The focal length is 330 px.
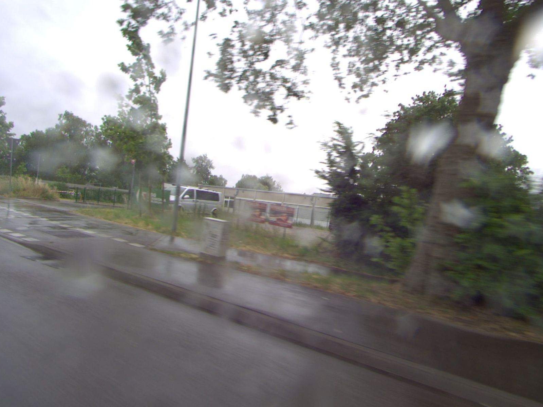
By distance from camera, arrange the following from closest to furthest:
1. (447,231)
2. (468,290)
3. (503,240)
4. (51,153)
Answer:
(503,240), (468,290), (447,231), (51,153)

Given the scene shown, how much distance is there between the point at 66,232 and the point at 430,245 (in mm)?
9702

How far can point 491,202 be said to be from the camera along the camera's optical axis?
5270 millimetres

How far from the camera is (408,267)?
6.65m

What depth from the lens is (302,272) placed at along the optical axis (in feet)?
25.7

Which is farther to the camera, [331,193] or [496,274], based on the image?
[331,193]

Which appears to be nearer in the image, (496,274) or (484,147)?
(496,274)

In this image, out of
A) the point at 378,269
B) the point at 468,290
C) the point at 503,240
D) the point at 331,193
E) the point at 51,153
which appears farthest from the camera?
the point at 51,153

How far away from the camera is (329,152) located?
12874 mm

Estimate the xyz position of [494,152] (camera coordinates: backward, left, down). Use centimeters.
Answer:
(-577, -393, -87)

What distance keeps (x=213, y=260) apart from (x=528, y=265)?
6099 mm

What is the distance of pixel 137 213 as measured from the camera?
59.3 feet

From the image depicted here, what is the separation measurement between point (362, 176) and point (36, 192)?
20.0 m

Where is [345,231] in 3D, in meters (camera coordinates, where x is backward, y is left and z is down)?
(-12.06, -2.69, 1.00)

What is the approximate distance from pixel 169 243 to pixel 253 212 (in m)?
5.12

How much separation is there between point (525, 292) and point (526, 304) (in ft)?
0.71

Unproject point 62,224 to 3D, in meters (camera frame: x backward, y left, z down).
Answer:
(-11.53, 7.03, 0.67)

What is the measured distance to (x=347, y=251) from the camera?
1190 centimetres

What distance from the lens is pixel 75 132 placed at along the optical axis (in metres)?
71.9

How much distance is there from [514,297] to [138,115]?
1423cm

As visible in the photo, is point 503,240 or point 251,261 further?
point 251,261

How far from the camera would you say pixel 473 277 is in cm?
525

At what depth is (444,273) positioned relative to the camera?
18.6ft
